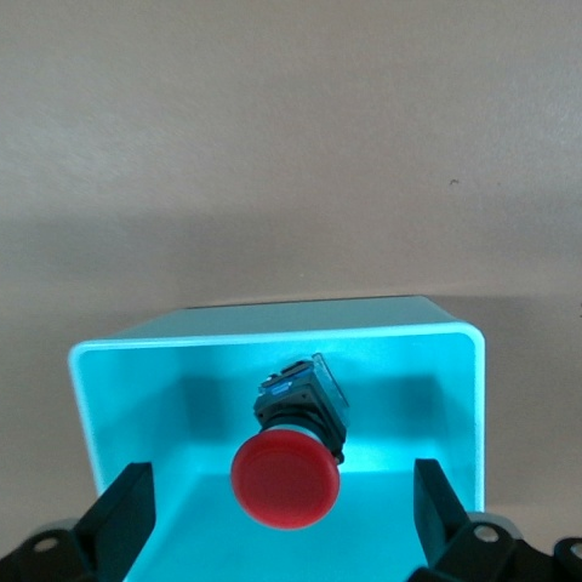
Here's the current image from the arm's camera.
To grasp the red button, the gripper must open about 1.4 inches.
